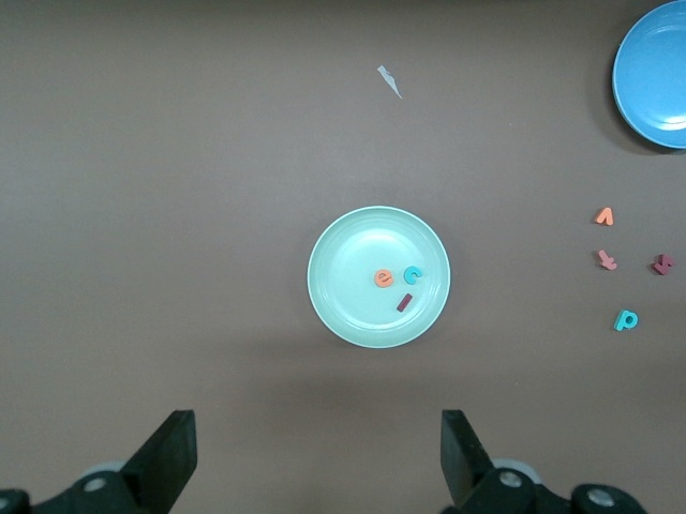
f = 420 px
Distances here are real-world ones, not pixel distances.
Straight-line distance, pixel (306, 360) to pixel (237, 221): 22.6 cm.
The distance from the camera to pixel (465, 412) is 61.1 cm.
Pixel (576, 353) lies at a distance from pixel (18, 82) of about 89.8 cm.
